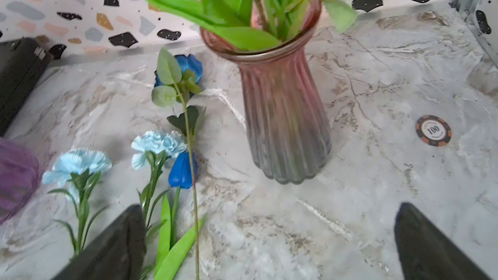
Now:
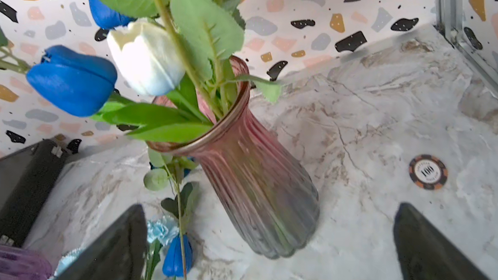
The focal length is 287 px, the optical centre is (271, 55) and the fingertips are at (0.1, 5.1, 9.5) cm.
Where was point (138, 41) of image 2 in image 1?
out of view
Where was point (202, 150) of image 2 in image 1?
[256, 65]
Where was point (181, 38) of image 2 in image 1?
out of view
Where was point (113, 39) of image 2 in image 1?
out of view
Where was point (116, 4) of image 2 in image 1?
out of view
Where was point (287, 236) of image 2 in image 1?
[302, 165]
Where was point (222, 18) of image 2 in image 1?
out of view
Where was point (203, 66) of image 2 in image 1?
out of view
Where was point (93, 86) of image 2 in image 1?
out of view
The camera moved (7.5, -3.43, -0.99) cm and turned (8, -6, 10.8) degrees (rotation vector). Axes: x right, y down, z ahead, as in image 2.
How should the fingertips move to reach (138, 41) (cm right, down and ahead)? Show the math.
Match in image 1: out of view, so can't triangulate
Depth ≈ 15.3 cm
Right of the camera = (x − centre x) × depth / focal length = (138 − 271) × 15.3 / 287 = -7.1 cm
Down from the camera = (y − centre y) × depth / focal length = (41 − 55) × 15.3 / 287 = -0.7 cm
Offset = (right, down, depth) − fingertips = (-7.1, -0.7, 15.3) − (0.1, 5.1, 9.5) = (-7.2, -5.8, 5.8) cm
Would the fingertips close on that exact spot? no
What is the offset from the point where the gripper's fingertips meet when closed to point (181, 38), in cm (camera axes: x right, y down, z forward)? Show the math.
Match in image 1: out of view, so can't triangulate
Depth ≈ 17.5 cm
Right of the camera = (x − centre x) × depth / focal length = (181 − 271) × 17.5 / 287 = -5.5 cm
Down from the camera = (y − centre y) × depth / focal length = (38 − 55) × 17.5 / 287 = -1.0 cm
Offset = (right, down, depth) − fingertips = (-5.5, -1.0, 17.5) − (0.1, 5.1, 9.5) = (-5.6, -6.1, 8.0) cm
Would the fingertips close on that exact spot? no
